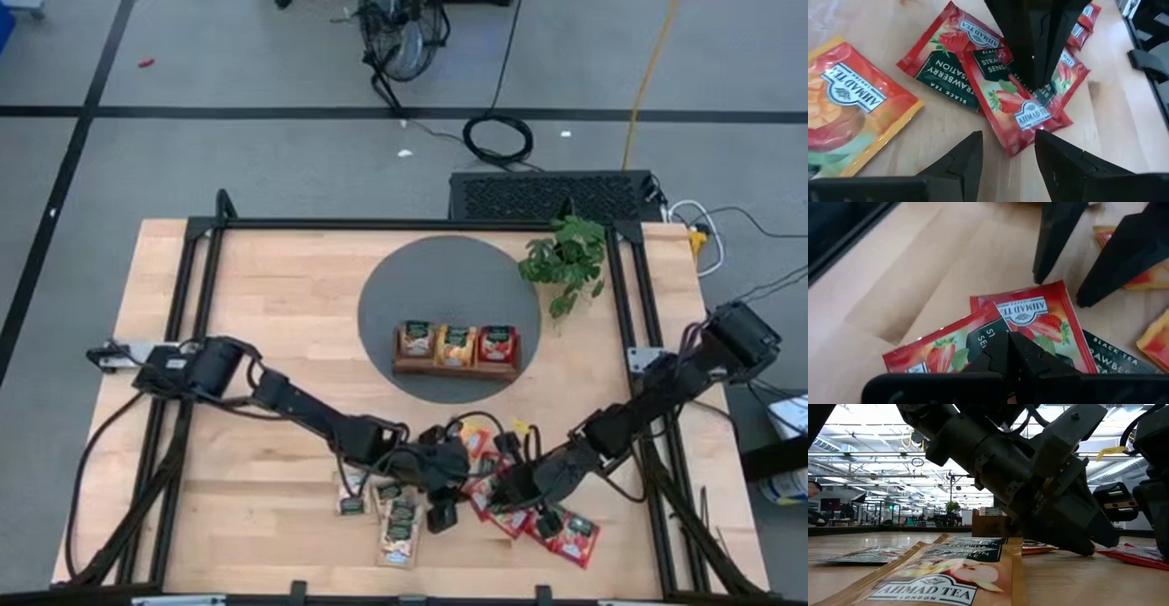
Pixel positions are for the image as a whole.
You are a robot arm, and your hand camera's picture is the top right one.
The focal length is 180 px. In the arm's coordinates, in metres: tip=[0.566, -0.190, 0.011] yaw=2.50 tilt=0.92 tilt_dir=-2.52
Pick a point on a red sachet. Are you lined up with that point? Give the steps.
Red sachet: at (1025, 112)
Spot straight below the gripper: (1006, 134)
Error right in the image ≈ 0.013 m
Error up in the image ≈ 0.017 m
Image right, in the arm's axes = (cos(yaw), sin(yaw)) = (cos(2.50), sin(2.50)) = (-0.801, 0.598)
Image up, in the arm's axes = (-sin(yaw), cos(yaw)) = (-0.598, -0.801)
Move = error right * image right + error up * image up = 0.013 * (-0.801, 0.598) + 0.017 * (-0.598, -0.801) = (-0.021, -0.006) m
New position = tip + move = (0.566, -0.190) + (-0.021, -0.006) = (0.545, -0.196) m
Length of the move = sqrt((-0.021)^2 + (-0.006)^2) = 0.022 m
Lined up (within 0.02 m)? 0.022 >= 0.02, so no
